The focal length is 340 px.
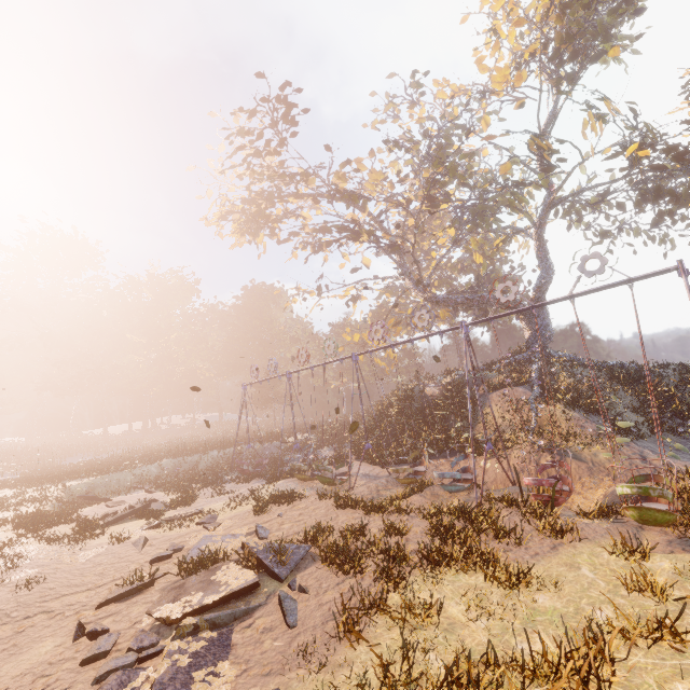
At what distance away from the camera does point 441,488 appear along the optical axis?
14039 mm

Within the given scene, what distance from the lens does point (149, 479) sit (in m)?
25.3

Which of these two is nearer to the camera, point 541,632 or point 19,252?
point 541,632

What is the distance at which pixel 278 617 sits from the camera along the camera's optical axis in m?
6.70

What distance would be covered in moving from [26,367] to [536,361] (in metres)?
93.1

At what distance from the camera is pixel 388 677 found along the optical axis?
14.9 ft

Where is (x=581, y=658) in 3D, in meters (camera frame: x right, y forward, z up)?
(3.07, 4.48, -4.07)

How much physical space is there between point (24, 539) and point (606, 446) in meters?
23.2

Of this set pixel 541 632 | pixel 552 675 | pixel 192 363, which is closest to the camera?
pixel 552 675

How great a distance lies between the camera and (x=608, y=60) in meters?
25.9

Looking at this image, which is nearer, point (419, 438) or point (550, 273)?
point (419, 438)

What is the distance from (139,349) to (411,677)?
7392 centimetres

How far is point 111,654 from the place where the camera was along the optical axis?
6262 millimetres

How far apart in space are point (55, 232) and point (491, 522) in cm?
8212

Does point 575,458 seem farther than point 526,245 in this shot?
No

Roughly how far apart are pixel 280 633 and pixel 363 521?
539 centimetres

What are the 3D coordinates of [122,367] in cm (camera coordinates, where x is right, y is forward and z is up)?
(-3759, 5825, -373)

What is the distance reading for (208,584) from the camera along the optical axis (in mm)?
8016

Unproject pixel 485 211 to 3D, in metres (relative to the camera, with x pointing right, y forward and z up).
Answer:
(9.81, 24.06, 9.29)

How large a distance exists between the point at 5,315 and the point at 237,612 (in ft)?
248

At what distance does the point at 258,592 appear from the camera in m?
7.73

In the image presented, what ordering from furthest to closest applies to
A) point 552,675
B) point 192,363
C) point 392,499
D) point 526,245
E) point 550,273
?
point 192,363
point 526,245
point 550,273
point 392,499
point 552,675

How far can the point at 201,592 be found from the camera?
7.67 metres
